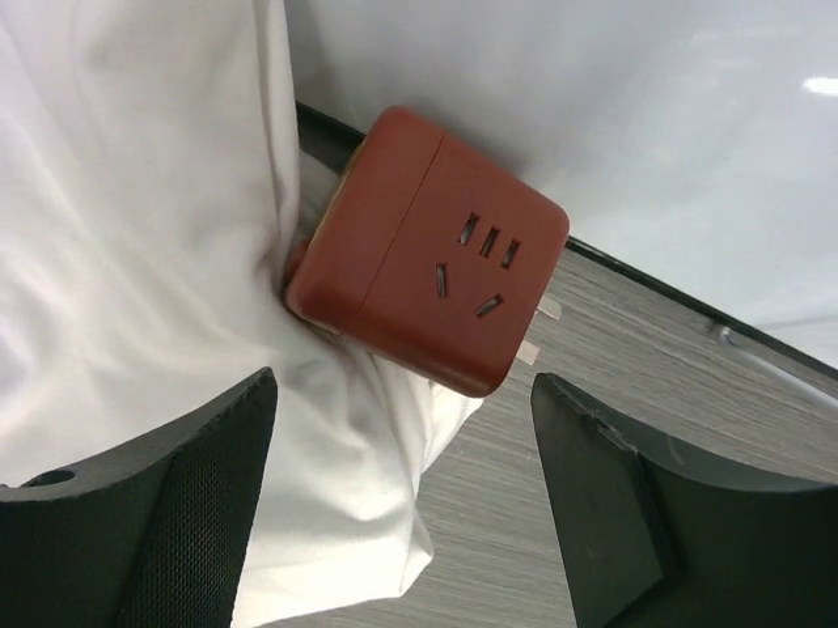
> how much left or right till im lined up with the white cloth at (149,177)
Left: 6.4 cm
> How much further along its pointing direction must the tool tip go to reach the level of the white cloth at (149,177)?
2.7 cm
